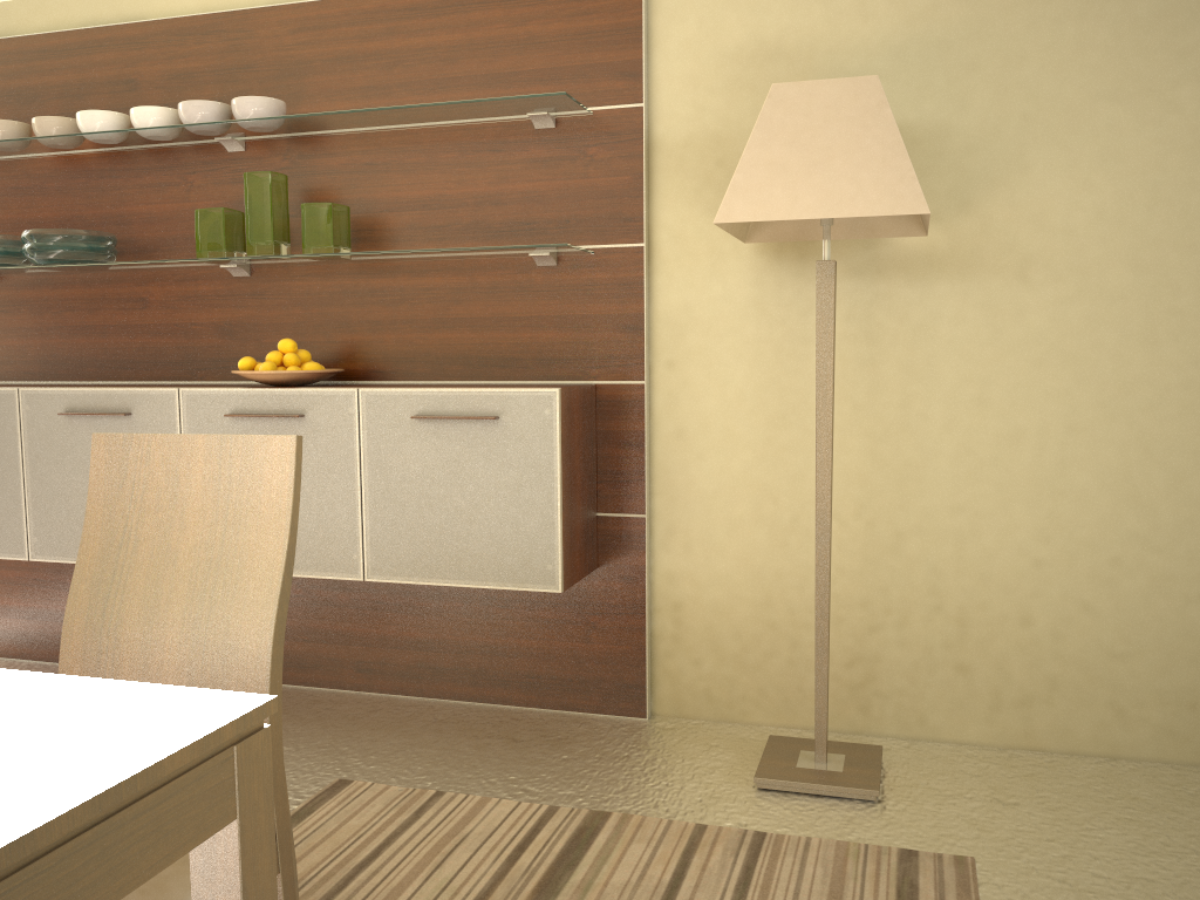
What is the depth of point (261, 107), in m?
3.206
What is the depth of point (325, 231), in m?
3.158
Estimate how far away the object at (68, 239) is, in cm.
347.1
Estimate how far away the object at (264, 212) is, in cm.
324.3
